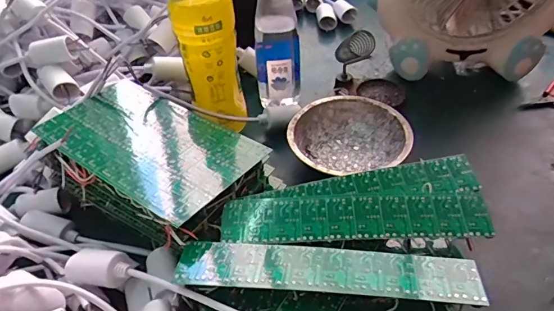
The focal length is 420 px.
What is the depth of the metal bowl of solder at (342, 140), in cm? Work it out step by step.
Endpoints: (288, 144), (408, 122)
Actual size ≈ 13.6 cm
Apparent size = √((408 - 288)² + (144 - 122)²) = 122 px
Depth = focal length × actual size / apparent size = 420 × 13.6 / 122 = 46.8 cm
